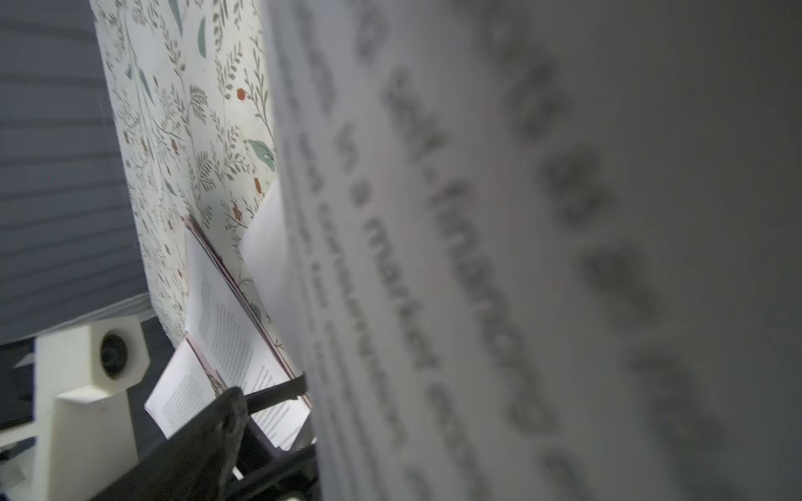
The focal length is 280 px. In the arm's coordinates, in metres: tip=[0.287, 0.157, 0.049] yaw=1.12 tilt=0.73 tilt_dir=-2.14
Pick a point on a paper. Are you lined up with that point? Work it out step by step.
Paper: pixel (263, 246)
Going straight down, the gripper lands at: (442, 343)
Error right in the image ≈ -0.145 m
Error up in the image ≈ 0.005 m
Image right, in the arm's axes = (cos(yaw), sin(yaw)) = (cos(1.12), sin(1.12)) = (0.436, 0.900)
Image up, in the arm's axes = (-sin(yaw), cos(yaw)) = (-0.900, 0.436)
Move = error right × image right + error up × image up = -0.145 × (0.436, 0.900) + 0.005 × (-0.900, 0.436) = (-0.068, -0.128) m
Target = tip + move = (0.287, 0.157) + (-0.068, -0.128) = (0.219, 0.029) m
Distance to move = √((-0.068)² + (-0.128)²) = 0.145 m
Lined up (within 0.02 m)? 0.145 ≥ 0.02, so no
